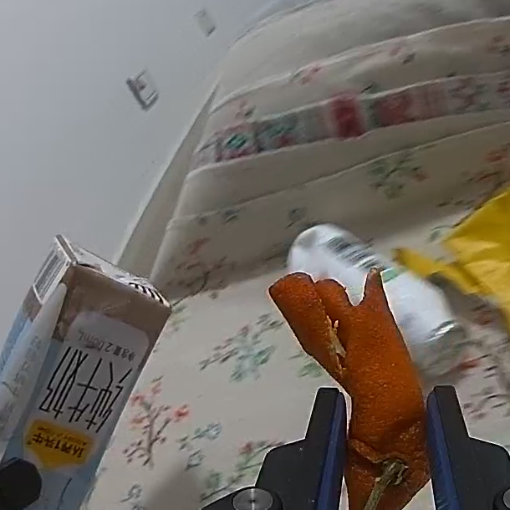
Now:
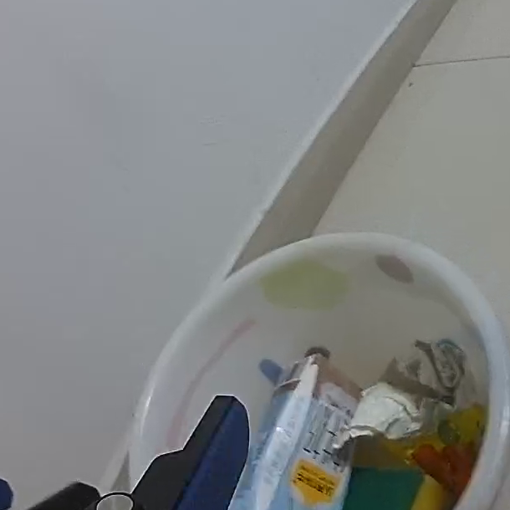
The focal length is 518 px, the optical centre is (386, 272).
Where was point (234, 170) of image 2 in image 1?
hidden
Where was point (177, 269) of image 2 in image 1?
hidden
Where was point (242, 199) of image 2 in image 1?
hidden
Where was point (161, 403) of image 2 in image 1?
out of view
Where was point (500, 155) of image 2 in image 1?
hidden
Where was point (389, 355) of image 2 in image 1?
hidden
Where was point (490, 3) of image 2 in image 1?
hidden
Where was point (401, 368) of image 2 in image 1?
hidden
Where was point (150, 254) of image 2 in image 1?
out of view
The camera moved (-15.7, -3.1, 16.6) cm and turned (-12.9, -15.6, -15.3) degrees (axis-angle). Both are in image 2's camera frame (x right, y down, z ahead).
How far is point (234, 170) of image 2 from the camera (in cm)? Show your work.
Same point in image 1: hidden, so can't triangulate
Depth: about 64.7 cm
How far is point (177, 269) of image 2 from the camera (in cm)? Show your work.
Same point in image 1: hidden, so can't triangulate
Depth: about 58.8 cm
